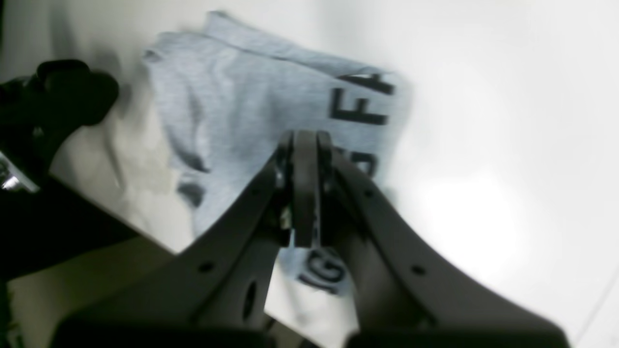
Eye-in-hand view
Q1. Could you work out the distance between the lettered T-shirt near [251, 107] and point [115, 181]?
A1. 23.9 cm

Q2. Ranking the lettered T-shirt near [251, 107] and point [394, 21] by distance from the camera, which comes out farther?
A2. the lettered T-shirt near [251, 107]

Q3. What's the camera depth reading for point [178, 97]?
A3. 29.2 cm

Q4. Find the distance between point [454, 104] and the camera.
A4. 19.7 cm

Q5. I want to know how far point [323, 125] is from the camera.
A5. 23.6 cm

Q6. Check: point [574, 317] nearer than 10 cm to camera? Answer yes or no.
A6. no

